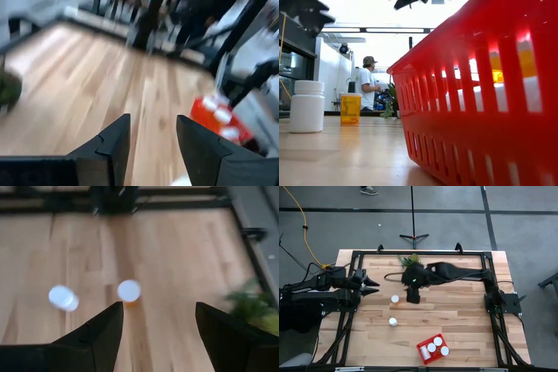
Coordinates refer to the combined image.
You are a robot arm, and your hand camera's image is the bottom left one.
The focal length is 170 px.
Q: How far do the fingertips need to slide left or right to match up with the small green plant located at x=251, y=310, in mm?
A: right by 190 millimetres
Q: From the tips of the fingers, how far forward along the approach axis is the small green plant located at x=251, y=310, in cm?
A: 18.2 centimetres
